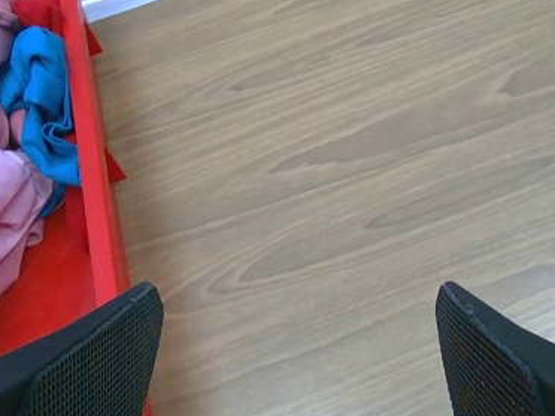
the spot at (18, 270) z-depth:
44 cm
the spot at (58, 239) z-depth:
45 cm
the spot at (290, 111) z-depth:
47 cm
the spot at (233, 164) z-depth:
46 cm
